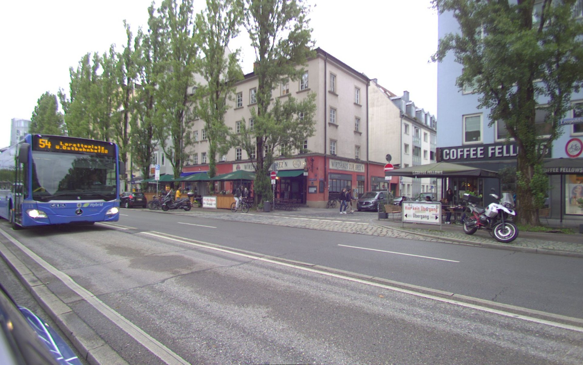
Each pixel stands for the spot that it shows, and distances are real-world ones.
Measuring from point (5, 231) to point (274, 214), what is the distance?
13.5 metres

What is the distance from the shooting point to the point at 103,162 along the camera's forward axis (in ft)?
34.5

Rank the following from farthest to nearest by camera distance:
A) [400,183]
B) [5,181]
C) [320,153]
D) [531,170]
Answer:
[400,183] → [320,153] → [531,170] → [5,181]

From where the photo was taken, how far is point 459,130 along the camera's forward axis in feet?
63.5

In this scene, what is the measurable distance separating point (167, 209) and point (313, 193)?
12227mm

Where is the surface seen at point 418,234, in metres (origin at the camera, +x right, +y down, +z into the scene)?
(4.57, 1.79, 10.51)

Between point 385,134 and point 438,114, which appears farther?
point 385,134

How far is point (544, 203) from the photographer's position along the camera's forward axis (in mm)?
11855

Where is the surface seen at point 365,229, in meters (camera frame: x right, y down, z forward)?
(3.12, 1.86, 11.98)

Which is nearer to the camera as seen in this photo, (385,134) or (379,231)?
(379,231)

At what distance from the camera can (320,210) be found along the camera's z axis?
2537 cm

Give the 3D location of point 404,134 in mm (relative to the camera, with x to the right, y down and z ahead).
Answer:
(16399, -6277, 42095)

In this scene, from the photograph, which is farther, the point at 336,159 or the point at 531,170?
the point at 336,159

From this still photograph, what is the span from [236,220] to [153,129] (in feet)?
82.6

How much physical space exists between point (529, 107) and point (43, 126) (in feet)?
298

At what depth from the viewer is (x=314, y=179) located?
26.9 m

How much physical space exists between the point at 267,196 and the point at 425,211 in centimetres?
1333

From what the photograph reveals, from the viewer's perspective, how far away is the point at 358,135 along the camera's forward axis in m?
32.3

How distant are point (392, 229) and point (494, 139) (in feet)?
36.8

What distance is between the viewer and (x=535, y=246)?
800 centimetres

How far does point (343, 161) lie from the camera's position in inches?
1182

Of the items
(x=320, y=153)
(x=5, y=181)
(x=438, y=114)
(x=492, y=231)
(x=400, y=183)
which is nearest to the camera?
(x=492, y=231)

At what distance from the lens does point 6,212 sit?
410 inches
